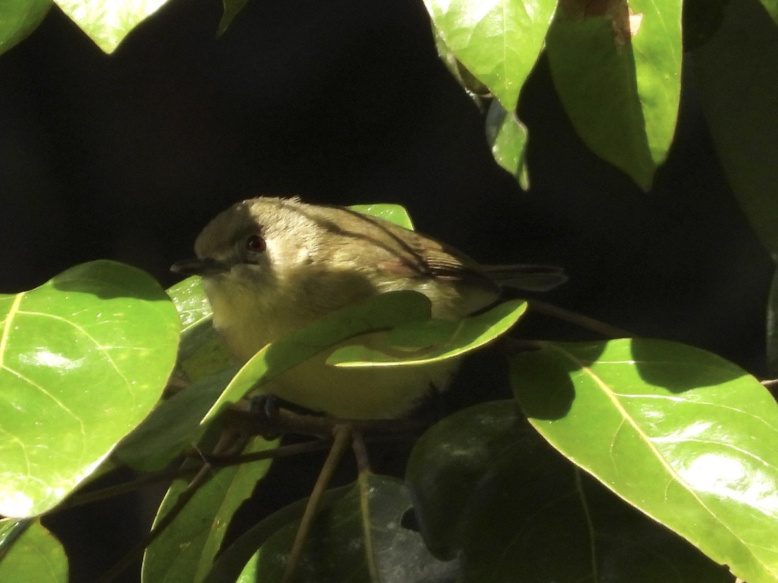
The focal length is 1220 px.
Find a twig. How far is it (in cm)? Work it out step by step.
Pixel: (580, 320)
Endpoints: (529, 302), (637, 337)
Size in pixels = √((637 - 529)² + (337 - 302)²) = 114 px
Real size ≈ 2.8 cm
Distance from the camera = focal length × real size / size in pixels = 1220 × 2.8 / 114 = 30.0 cm
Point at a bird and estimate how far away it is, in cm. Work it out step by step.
Pixel: (330, 276)
Endpoints: (171, 267), (560, 283)
Size in pixels = √((560 - 171)² + (283 - 267)²) = 389 px
Real size ≈ 11.1 cm
Distance from the camera = focal length × real size / size in pixels = 1220 × 11.1 / 389 = 34.8 cm
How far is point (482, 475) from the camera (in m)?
0.257
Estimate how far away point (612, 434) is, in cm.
22.8
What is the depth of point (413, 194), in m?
0.470
